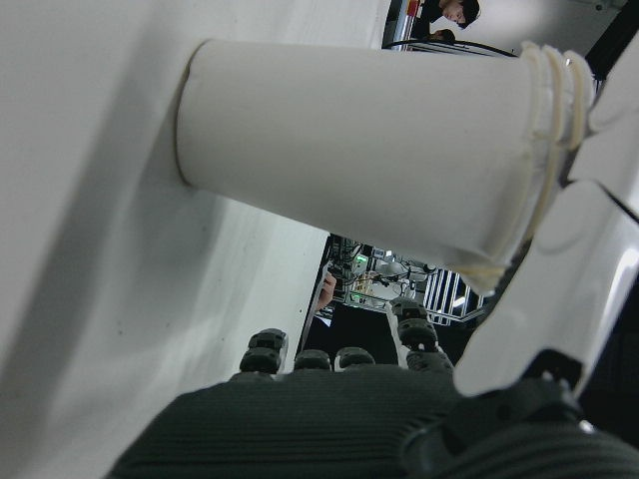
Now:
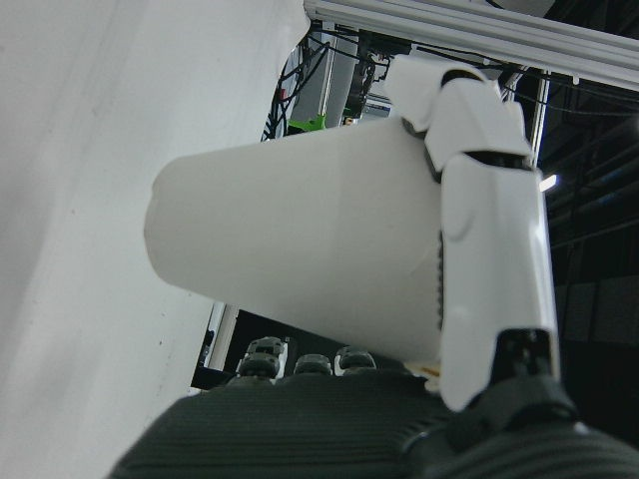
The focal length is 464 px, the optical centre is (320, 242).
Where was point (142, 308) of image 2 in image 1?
hidden
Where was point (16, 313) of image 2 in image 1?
hidden
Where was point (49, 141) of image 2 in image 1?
[217, 287]
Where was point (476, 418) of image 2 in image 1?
on the gripper
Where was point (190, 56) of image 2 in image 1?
hidden
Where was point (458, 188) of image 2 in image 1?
moved
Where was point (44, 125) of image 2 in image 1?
[217, 276]
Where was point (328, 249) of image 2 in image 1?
hidden
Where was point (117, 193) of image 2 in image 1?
[247, 309]
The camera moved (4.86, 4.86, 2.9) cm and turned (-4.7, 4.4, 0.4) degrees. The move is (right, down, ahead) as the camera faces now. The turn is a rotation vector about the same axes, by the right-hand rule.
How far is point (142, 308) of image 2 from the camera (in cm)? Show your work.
In image 1: hidden, so can't triangulate
Depth ≈ 35.2 cm
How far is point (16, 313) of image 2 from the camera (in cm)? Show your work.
In image 1: hidden, so can't triangulate
Depth ≈ 20.8 cm
